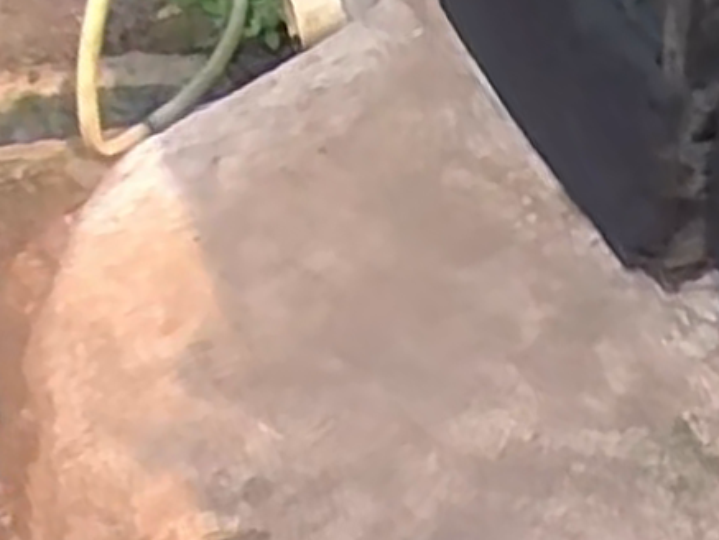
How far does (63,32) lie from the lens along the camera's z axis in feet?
4.888

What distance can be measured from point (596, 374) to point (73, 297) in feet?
1.639

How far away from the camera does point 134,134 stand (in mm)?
1300

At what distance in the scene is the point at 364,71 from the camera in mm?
1151

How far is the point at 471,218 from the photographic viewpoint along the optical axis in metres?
0.968

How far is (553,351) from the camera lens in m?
0.847

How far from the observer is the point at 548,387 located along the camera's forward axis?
82.9 cm

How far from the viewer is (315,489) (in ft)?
2.826

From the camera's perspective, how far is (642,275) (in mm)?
852

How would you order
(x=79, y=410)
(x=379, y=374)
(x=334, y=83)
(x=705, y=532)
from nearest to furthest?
(x=705, y=532), (x=379, y=374), (x=79, y=410), (x=334, y=83)

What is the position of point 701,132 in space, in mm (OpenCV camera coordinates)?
(212, -85, 771)

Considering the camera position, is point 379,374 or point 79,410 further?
point 79,410

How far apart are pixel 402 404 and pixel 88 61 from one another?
52.7cm

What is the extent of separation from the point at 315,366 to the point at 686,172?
31.1cm

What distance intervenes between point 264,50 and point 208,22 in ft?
0.322

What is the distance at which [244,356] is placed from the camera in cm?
96.7

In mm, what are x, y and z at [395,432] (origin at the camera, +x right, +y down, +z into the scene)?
(25, 110, 868)

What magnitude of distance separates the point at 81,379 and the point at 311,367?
212 mm

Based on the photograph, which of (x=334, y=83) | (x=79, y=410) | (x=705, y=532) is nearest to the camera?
(x=705, y=532)

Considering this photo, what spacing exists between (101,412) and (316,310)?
185 millimetres

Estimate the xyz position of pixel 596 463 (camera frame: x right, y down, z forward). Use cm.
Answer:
(14.6, 11.9, 78.0)

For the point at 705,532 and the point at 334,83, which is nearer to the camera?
the point at 705,532

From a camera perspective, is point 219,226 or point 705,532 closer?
point 705,532
